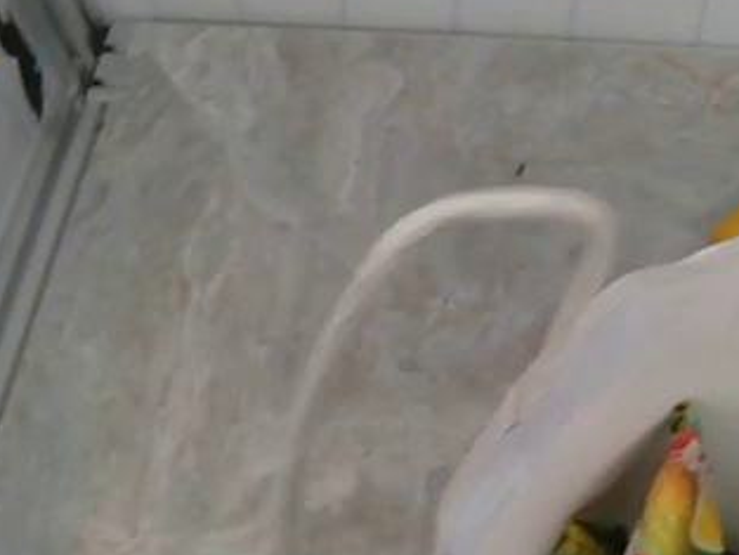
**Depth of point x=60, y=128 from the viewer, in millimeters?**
Roughly 631 mm.

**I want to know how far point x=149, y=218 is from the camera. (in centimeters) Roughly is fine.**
Roughly 55 cm.

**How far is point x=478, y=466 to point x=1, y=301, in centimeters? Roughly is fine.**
Roughly 41 cm.

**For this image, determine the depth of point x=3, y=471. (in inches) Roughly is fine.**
Roughly 19 in.

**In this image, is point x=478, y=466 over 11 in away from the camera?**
No.

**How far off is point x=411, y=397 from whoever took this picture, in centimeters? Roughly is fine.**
Roughly 48 cm.

